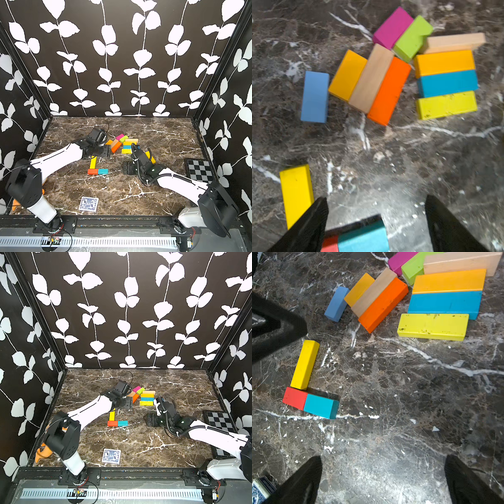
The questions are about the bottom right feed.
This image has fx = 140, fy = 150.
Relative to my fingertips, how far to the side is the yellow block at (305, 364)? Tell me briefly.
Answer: I'd say 14.5 cm left.
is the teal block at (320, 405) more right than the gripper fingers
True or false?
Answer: false
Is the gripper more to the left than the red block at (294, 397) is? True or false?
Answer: false
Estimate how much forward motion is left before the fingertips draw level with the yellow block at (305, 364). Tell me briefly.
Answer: Close to 19.0 cm.
